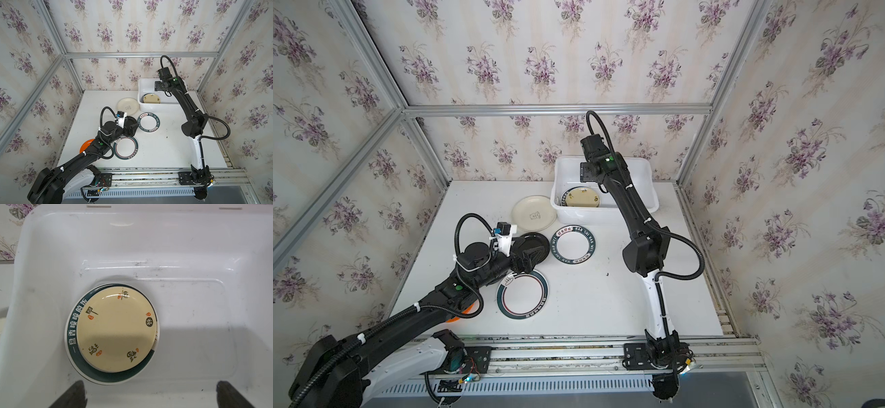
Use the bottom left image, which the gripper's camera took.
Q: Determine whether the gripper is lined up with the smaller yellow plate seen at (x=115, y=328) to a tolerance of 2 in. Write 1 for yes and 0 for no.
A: 0
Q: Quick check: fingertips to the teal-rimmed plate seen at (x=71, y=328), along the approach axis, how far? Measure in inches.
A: 7.9
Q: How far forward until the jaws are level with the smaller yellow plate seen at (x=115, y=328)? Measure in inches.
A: 8.2
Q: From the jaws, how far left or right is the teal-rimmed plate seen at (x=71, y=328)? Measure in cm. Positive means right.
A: -15.0
